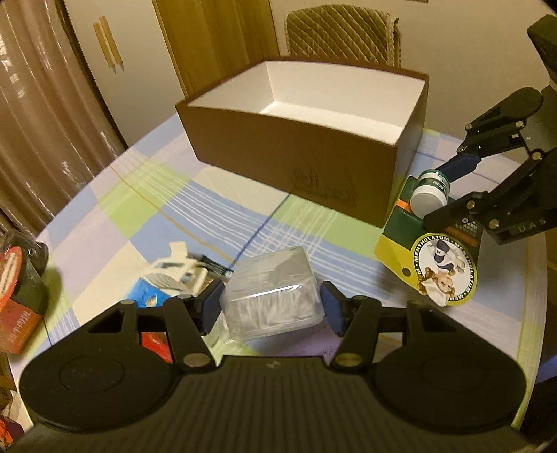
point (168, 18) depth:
0.507 m
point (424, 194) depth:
0.175 m
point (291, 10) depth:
0.749 m
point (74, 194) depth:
1.157 m
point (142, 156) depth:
0.517 m
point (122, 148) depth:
1.288 m
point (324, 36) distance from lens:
0.723 m
